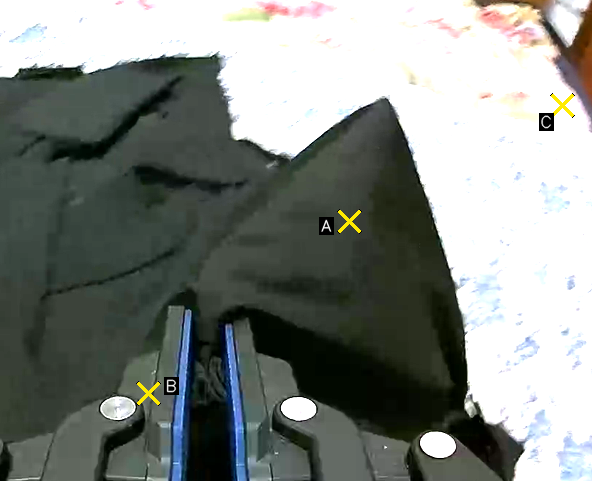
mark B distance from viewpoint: 3 inches
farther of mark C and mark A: Mark C
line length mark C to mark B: 37 inches
